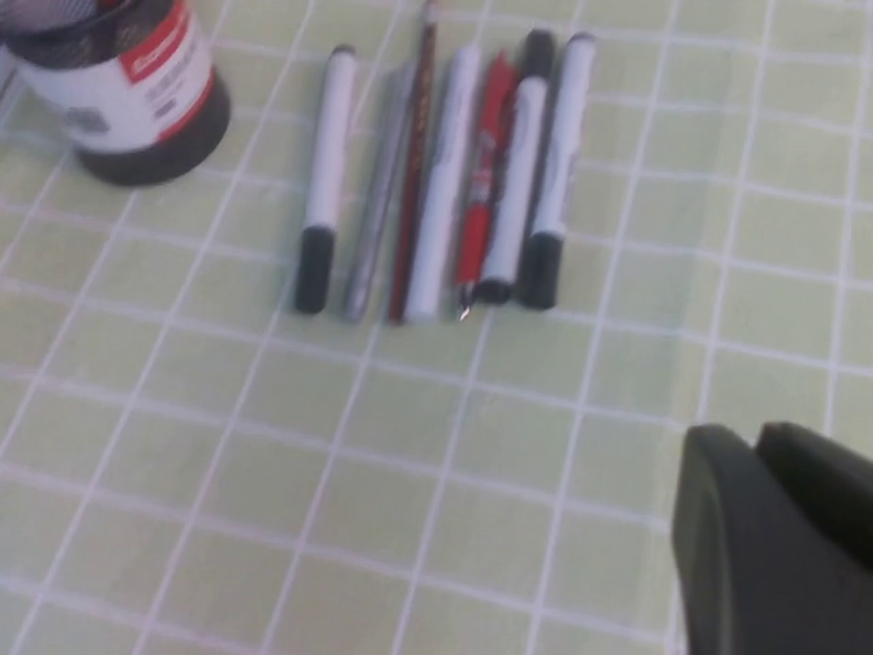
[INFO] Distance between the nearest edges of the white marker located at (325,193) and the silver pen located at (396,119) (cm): 0.9 centimeters
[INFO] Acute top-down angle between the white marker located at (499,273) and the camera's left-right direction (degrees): 79 deg
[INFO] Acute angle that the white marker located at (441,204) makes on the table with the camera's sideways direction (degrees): 81 deg
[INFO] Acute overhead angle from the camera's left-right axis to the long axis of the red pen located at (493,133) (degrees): 80 deg
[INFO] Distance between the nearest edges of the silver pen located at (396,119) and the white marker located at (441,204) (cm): 1.9 centimeters
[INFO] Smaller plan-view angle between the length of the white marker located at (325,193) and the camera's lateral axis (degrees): 86 deg
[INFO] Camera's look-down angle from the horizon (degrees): 63 deg
